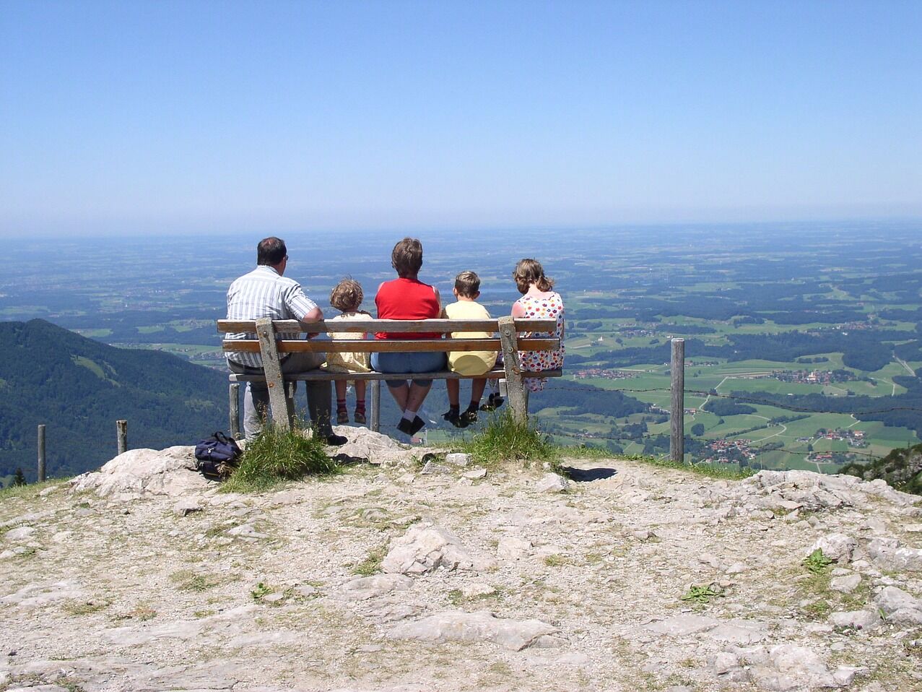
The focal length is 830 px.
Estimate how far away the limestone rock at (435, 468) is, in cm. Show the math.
Opposite edges: (421, 468), (451, 468)
Actual span: about 26.1 cm
Span in pixels = 451 - 421 = 30 px
Depth = focal length * actual span / span in pixels = 830 * 26.1 / 30 = 722.1 cm
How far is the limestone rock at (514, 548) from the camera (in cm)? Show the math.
Opposite edges: (497, 547), (532, 549)
Actual span: about 22.5 cm
Span in pixels = sqrt((532 - 497)^2 + (549 - 547)^2) = 35 px
Depth = focal length * actual span / span in pixels = 830 * 22.5 / 35 = 533.6 cm
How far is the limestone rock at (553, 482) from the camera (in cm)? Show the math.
Opposite edges: (535, 485), (568, 484)
Actual span: about 26.6 cm
Span in pixels = sqrt((568 - 535)^2 + (485 - 484)^2) = 33 px
Depth = focal length * actual span / span in pixels = 830 * 26.6 / 33 = 669.0 cm
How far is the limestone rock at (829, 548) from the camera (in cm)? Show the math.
Opposite edges: (810, 547), (854, 547)
Actual span: about 25.6 cm
Span in pixels = 854 - 810 = 44 px
Depth = focal length * actual span / span in pixels = 830 * 25.6 / 44 = 482.9 cm
